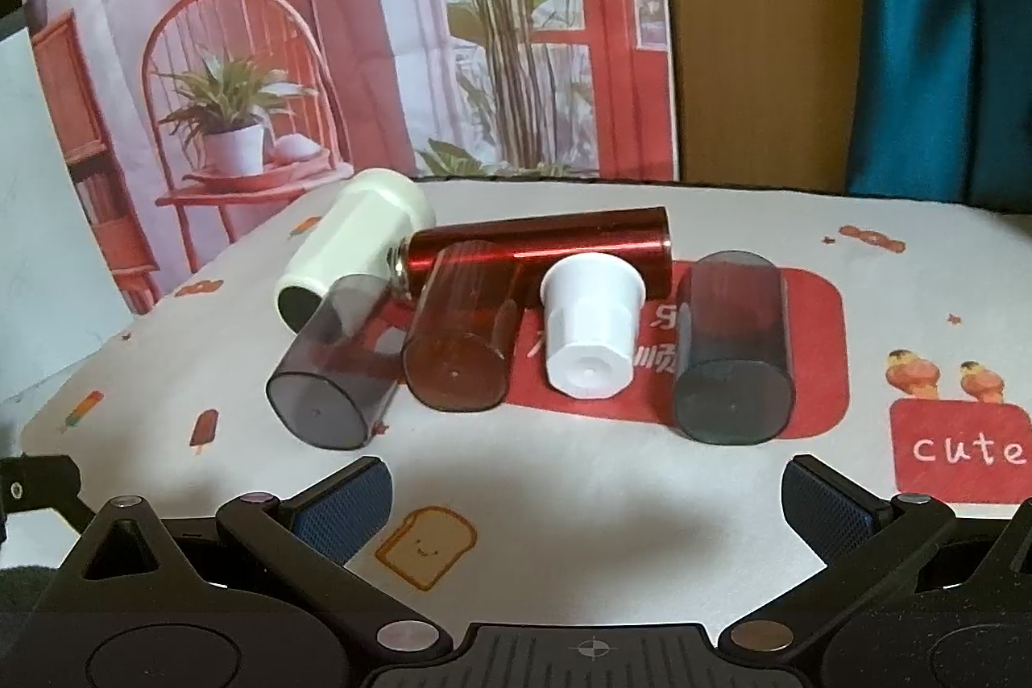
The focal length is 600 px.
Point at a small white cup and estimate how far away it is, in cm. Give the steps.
Pixel: (594, 295)
Endpoints: (592, 252), (592, 399)
Size in the image = 399 - 252 = 147 px
Actual size ≈ 8.6 cm
Depth = focal length × actual size / size in the image = 600 × 8.6 / 147 = 35.1 cm
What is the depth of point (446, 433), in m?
0.335
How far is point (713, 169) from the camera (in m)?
0.762
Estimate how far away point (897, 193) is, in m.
0.545
